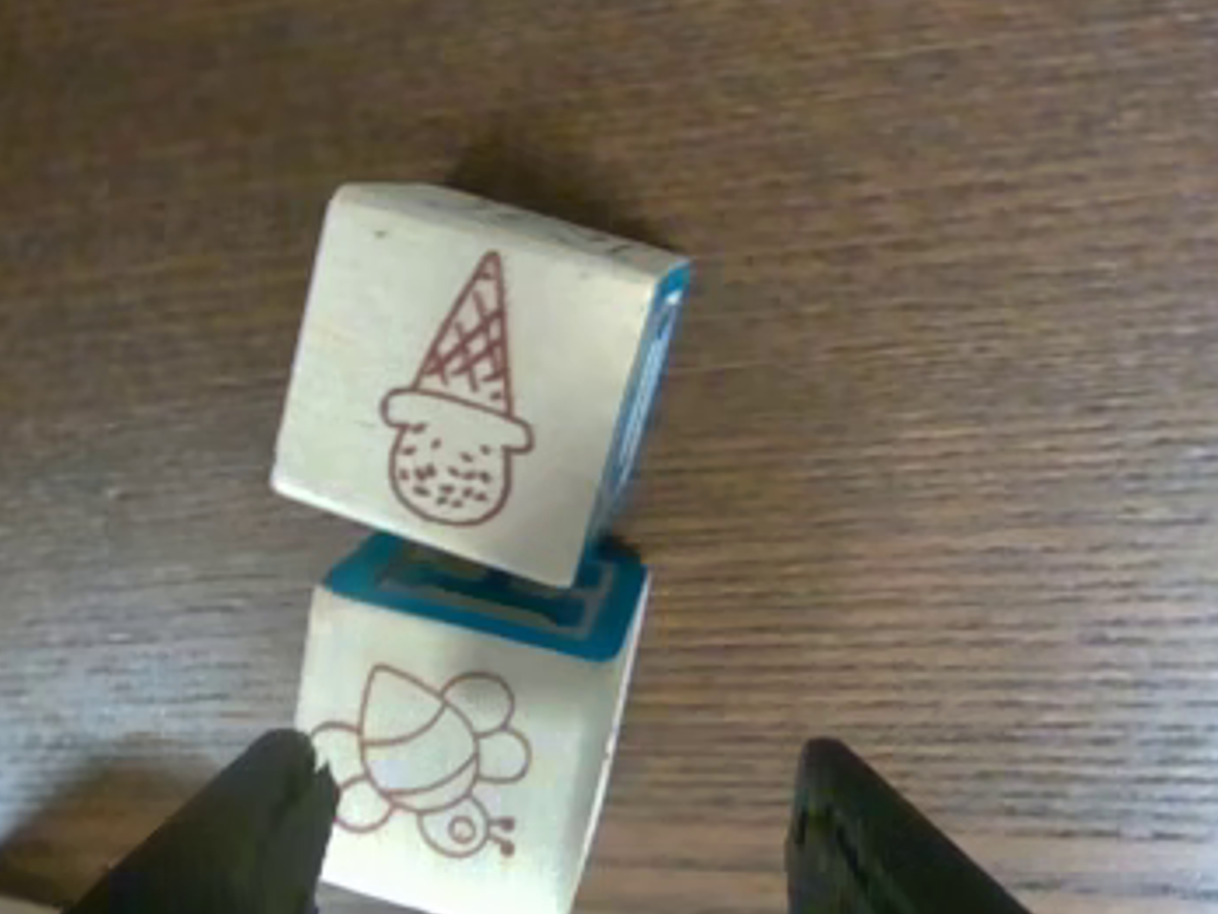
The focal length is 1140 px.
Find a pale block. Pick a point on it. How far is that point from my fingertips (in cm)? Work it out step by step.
Where the fingertips would meet: pixel (543, 795), depth ≈ 9.5 cm
Pale block: pixel (467, 667), depth ≈ 10.6 cm
Ahead = object depth - fingertip depth = 10.6 - 9.5 = 1.1 cm
Right of the fingertips ≈ -0.7 cm
Down from the fingertips ≈ -0.8 cm
Distance = √(ahead² + right² + down²) = √(1.1² + (-0.7)² + (-0.8)²) = 1.5 cm
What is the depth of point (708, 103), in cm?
12.3
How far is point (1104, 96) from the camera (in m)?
0.114
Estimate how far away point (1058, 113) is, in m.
0.116
